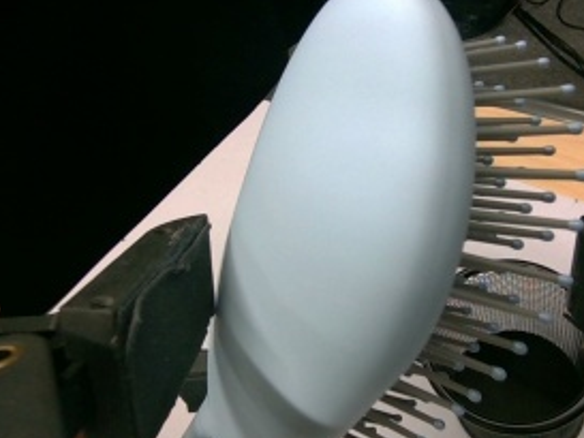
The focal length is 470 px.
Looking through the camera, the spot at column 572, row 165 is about 39.4 cm away.
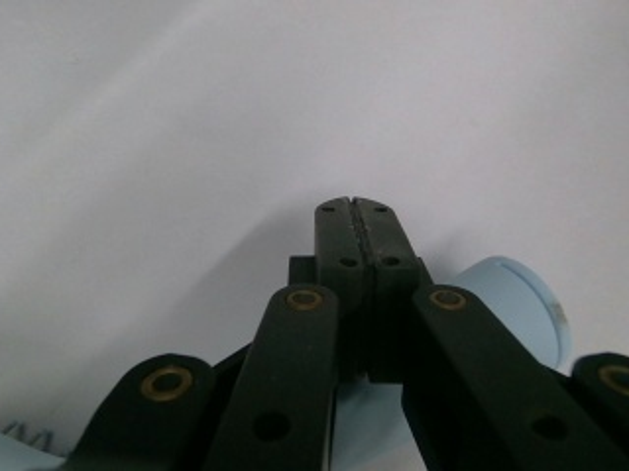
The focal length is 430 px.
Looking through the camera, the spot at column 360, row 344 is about 7.8 cm away.
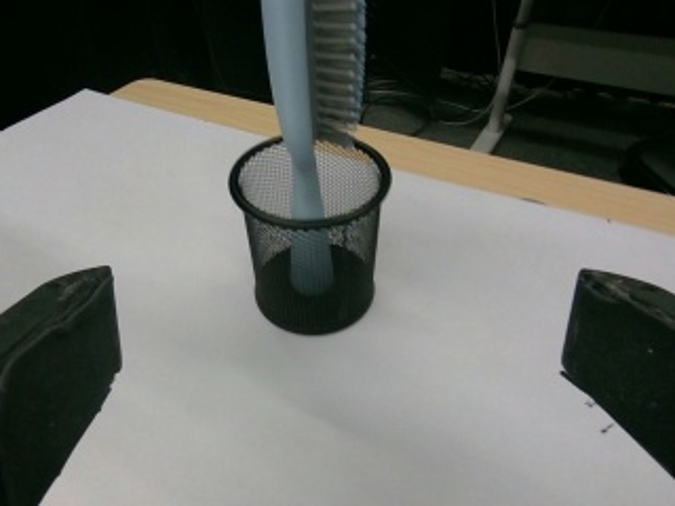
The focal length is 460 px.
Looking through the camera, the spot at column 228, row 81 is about 172.5 cm away.
